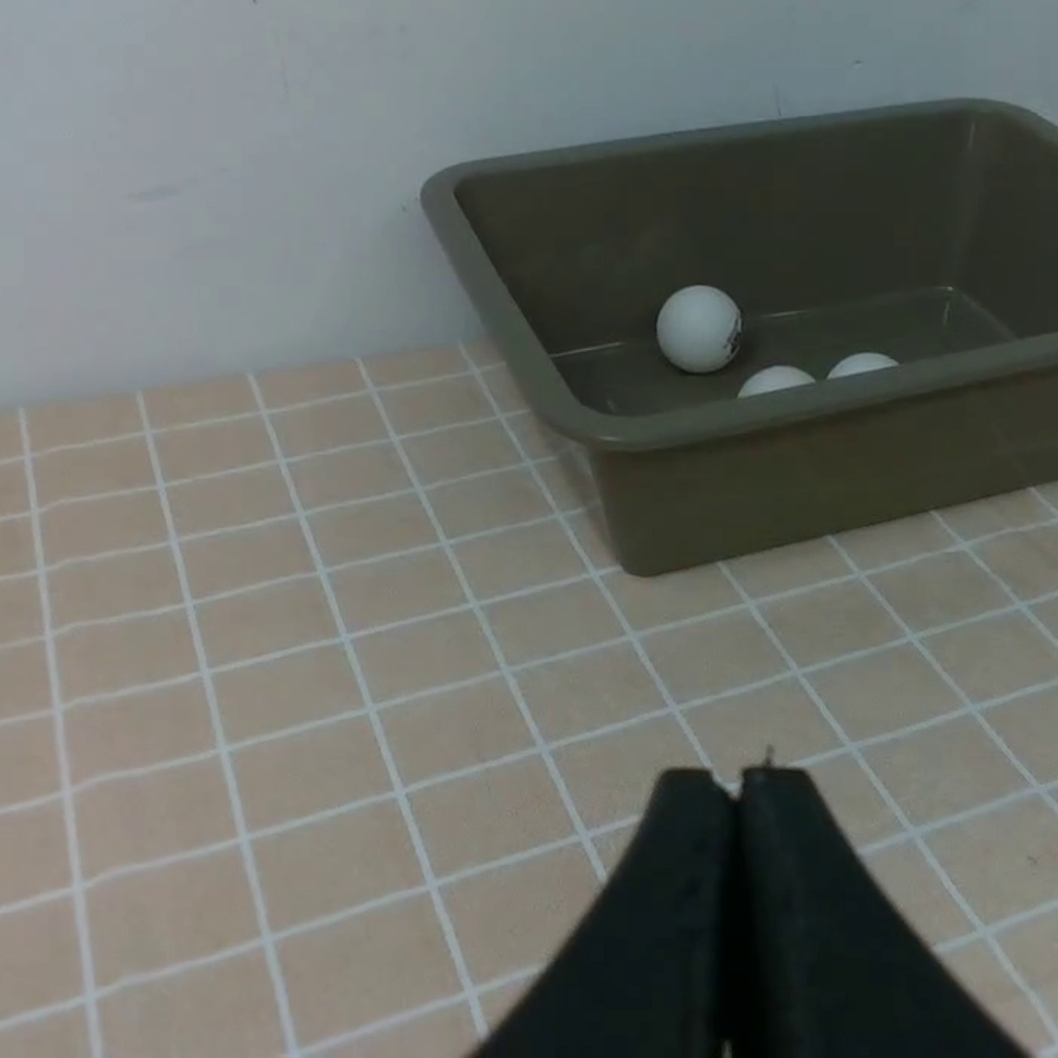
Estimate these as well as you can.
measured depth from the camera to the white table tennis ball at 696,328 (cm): 61
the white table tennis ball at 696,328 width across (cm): 4
